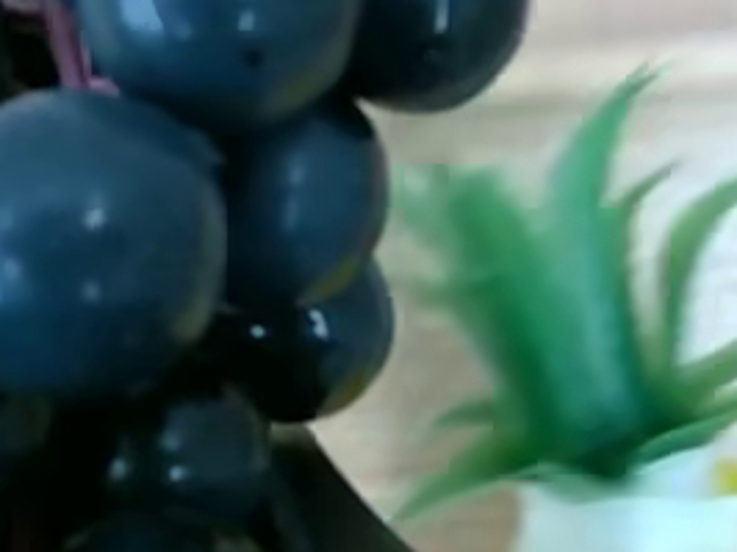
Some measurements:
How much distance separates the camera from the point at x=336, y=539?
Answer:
91 mm.
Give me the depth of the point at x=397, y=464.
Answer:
212 mm.
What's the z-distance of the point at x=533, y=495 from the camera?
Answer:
168 mm.
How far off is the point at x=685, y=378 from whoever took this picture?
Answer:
171 mm.
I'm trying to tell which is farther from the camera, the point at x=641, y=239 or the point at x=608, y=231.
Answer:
The point at x=641, y=239.
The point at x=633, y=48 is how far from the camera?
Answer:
232 mm.
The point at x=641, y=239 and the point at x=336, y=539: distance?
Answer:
138 mm.
